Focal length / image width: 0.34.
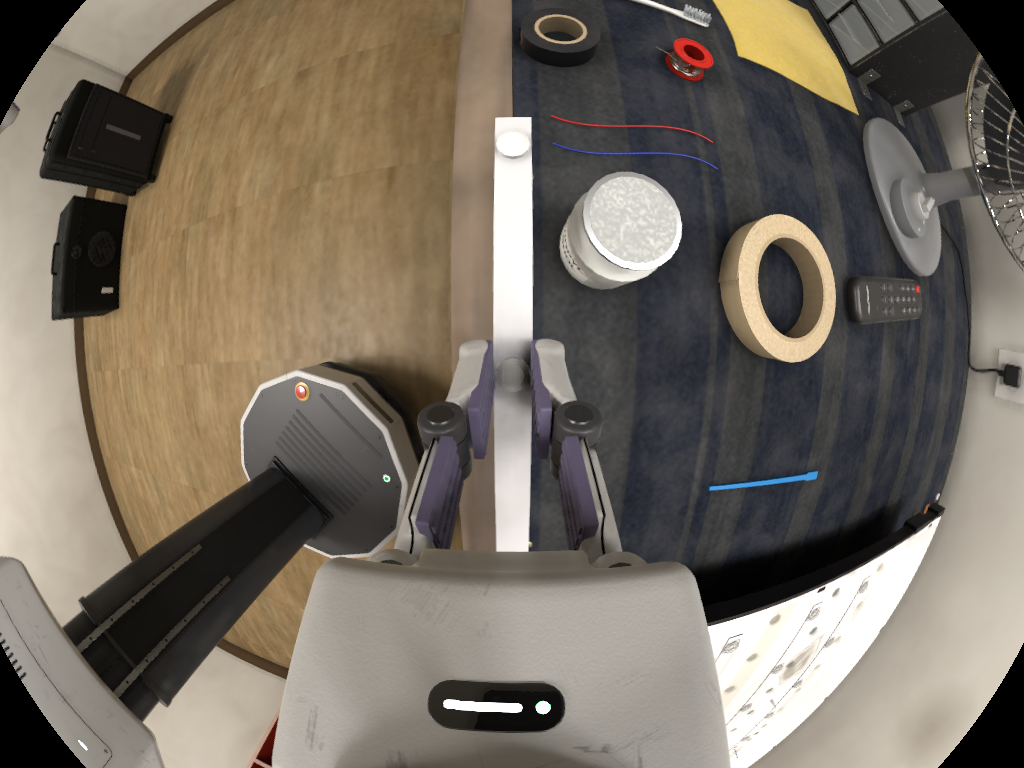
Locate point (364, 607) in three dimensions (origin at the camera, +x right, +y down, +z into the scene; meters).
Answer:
(-0.024, 0.037, 0.045)

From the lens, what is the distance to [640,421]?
9.26 inches

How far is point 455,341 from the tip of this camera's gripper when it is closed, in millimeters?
104

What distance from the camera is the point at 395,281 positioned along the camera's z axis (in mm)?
951

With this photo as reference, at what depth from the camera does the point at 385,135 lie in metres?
0.863

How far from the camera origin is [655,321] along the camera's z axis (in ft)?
0.730

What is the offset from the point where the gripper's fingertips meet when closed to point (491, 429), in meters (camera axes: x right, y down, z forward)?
(-0.014, 0.031, 0.102)

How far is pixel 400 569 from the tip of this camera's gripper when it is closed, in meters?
0.092

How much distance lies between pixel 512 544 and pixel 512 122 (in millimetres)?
212

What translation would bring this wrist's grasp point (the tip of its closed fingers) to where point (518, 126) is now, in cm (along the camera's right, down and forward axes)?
(0.3, -12.2, -0.4)

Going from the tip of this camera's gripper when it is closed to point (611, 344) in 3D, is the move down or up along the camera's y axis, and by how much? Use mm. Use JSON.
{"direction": "up", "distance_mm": 27}

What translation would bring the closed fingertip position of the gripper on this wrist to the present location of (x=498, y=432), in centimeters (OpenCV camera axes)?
(-0.6, 2.2, 2.2)

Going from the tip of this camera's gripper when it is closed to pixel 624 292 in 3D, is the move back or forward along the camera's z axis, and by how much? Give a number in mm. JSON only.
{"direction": "forward", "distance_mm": 83}

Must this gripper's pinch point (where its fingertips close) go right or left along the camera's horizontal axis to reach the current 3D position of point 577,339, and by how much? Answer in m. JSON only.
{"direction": "right", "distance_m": 0.044}

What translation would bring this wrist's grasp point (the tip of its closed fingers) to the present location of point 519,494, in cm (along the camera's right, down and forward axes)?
(0.4, 5.4, 2.7)

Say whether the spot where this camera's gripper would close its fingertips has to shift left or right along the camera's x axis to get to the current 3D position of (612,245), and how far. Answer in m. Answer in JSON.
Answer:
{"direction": "right", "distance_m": 0.046}

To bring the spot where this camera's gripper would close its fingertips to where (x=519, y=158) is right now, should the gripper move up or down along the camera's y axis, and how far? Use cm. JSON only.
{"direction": "up", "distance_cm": 10.3}

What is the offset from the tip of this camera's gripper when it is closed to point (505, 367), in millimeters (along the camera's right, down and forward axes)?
(-3, -7, 12)
